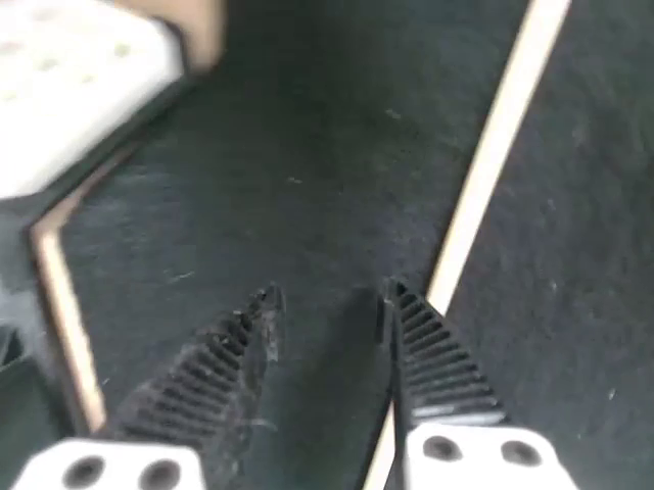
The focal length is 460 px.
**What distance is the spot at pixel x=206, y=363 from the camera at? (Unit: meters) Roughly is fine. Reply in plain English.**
From where the picture was taken, the spot at pixel x=206, y=363 is about 0.10 m away.

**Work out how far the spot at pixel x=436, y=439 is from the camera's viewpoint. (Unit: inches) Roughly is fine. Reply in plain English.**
Relative to the camera, the spot at pixel x=436, y=439 sits at a depth of 3 in.

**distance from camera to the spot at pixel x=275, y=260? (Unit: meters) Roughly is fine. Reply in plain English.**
The camera is separated from the spot at pixel x=275, y=260 by 0.13 m.

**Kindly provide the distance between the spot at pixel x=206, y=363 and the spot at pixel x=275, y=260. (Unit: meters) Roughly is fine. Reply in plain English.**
The Euclidean distance from the spot at pixel x=206, y=363 to the spot at pixel x=275, y=260 measures 0.04 m.

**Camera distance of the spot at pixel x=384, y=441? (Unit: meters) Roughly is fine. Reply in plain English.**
The z-distance from the camera to the spot at pixel x=384, y=441 is 0.14 m.

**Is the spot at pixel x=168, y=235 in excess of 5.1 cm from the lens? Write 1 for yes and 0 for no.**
1

